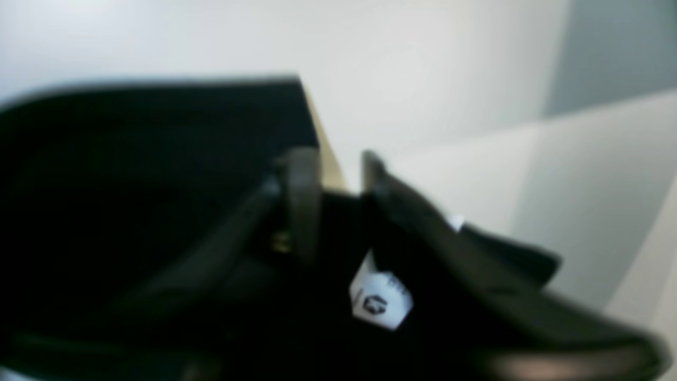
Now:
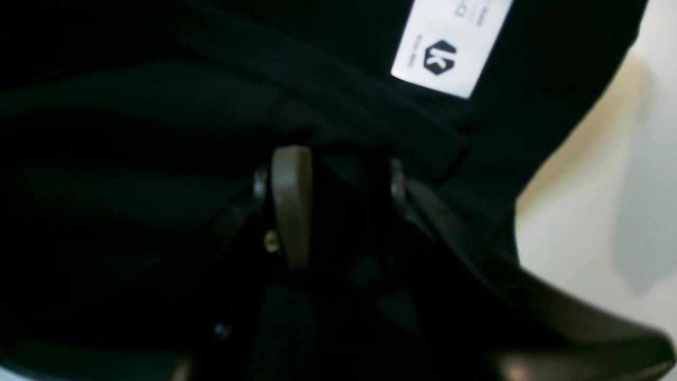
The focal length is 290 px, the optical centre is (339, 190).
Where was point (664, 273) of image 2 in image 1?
out of view
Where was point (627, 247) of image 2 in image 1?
out of view
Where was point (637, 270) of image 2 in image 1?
out of view
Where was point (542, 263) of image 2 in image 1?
out of view
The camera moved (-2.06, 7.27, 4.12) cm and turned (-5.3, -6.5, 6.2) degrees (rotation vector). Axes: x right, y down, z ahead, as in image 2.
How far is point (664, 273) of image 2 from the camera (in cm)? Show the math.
Match in image 1: out of view, so can't triangulate
Estimated depth ~ 14.2 cm
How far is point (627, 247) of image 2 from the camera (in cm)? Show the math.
Match in image 1: out of view, so can't triangulate
Estimated depth ~ 13.9 cm
